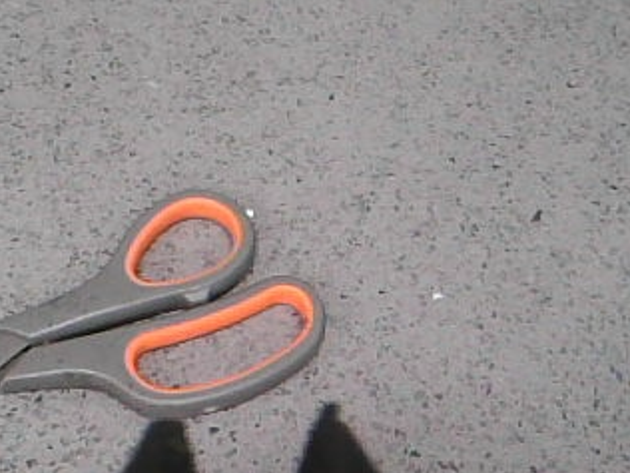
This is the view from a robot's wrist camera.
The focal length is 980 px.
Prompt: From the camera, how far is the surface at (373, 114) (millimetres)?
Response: 387 mm.

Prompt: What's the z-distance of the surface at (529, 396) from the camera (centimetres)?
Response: 33.3 cm.

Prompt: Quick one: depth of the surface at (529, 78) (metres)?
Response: 0.408 m.

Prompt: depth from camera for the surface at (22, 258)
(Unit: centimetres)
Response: 33.1 cm.

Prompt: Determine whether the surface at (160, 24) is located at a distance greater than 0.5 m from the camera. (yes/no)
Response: No.

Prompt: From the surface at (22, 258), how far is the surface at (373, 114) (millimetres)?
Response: 146 mm.

